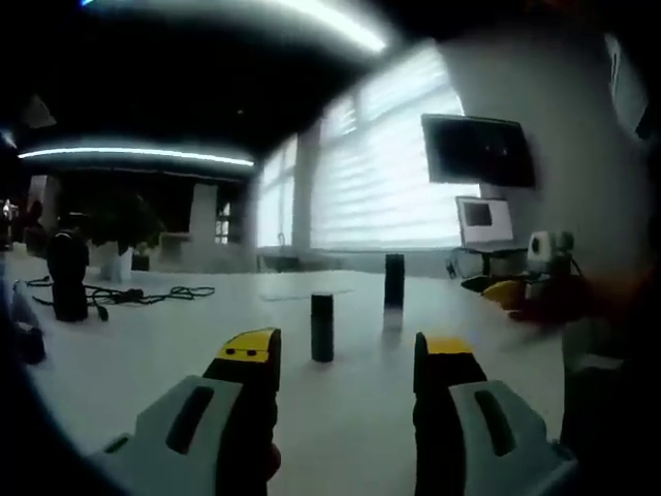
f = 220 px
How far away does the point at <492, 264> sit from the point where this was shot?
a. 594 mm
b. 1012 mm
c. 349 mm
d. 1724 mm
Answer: b.
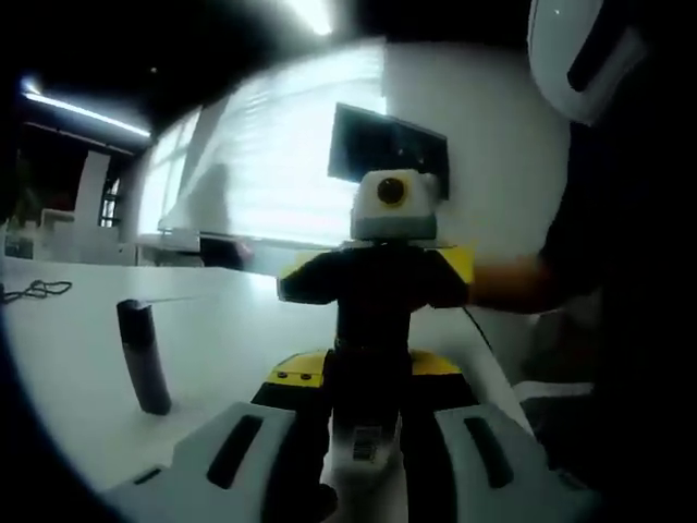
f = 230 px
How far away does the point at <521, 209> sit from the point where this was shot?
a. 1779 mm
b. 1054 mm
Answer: b.
